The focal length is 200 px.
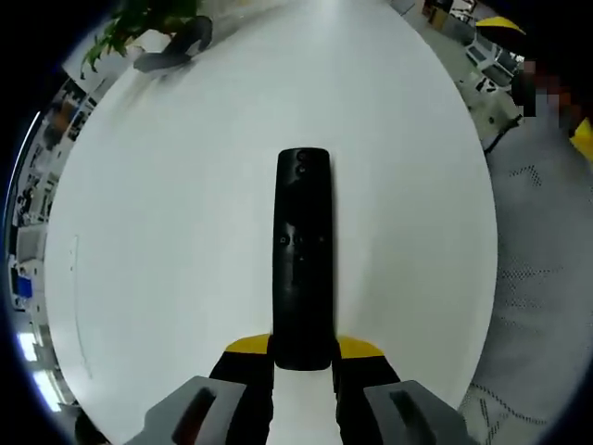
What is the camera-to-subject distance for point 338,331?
12.6 cm

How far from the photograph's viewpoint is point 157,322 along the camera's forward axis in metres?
0.131

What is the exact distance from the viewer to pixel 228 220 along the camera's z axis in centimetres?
14.2

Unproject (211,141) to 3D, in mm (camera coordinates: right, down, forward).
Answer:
(-92, -93, 156)

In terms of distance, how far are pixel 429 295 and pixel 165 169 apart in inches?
10.61

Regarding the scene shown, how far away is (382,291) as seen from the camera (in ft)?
0.422

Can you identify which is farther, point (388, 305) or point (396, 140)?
point (396, 140)

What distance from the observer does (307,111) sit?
0.156m

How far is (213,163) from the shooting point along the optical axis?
15.2 cm

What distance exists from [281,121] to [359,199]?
0.100 metres

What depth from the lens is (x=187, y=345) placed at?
12.7 centimetres

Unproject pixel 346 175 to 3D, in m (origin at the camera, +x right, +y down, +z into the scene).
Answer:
(0.030, -0.047, 0.143)

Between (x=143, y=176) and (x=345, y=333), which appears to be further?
(x=143, y=176)

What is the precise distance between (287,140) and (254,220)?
74 mm

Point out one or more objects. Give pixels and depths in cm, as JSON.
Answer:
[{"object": "broad white table", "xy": [167, 241], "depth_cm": 14.2}, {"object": "black remote control", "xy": [303, 260], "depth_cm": 11.3}]

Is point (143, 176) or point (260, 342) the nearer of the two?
point (260, 342)

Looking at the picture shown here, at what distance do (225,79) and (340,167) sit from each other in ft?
0.660

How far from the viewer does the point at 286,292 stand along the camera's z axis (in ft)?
0.360
